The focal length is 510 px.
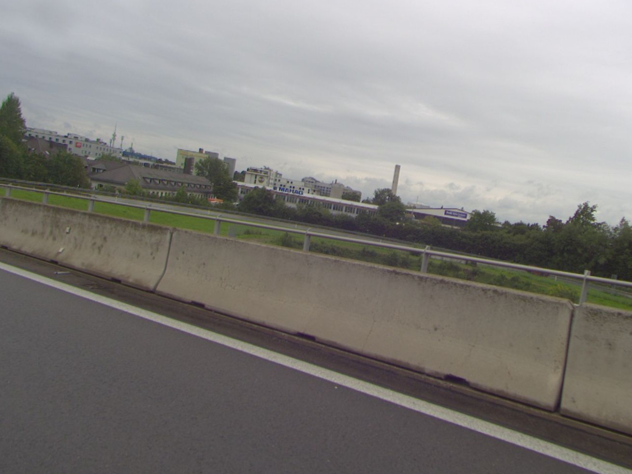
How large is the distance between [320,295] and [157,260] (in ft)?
10.7

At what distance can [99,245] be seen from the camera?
953 centimetres

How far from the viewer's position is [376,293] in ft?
19.8

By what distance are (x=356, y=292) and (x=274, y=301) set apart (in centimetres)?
129

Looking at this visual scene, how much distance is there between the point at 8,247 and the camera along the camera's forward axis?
11217 millimetres

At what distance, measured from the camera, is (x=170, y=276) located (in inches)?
323

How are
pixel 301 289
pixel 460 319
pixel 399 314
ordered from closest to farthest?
pixel 460 319, pixel 399 314, pixel 301 289

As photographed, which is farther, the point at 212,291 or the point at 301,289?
the point at 212,291

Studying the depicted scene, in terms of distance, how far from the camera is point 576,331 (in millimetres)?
4672

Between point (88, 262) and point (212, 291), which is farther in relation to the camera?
point (88, 262)

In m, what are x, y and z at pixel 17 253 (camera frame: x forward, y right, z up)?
(11.00, -5.92, -0.31)

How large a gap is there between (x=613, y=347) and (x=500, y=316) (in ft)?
3.51

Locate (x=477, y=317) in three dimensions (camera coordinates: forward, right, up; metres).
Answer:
(5.26, 1.71, -0.83)

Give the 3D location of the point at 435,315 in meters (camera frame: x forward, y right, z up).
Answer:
(5.54, 1.32, -0.83)

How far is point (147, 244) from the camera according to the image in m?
8.69

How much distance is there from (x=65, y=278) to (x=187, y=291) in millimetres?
2951

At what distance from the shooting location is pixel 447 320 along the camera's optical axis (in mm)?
5454

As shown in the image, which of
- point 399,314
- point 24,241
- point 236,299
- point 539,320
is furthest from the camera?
point 24,241

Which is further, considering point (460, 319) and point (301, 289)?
point (301, 289)

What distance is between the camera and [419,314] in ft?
18.6

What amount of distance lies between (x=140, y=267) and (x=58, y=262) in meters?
2.42

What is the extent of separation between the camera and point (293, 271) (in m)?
6.82

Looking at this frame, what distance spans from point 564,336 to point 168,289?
5.67 m
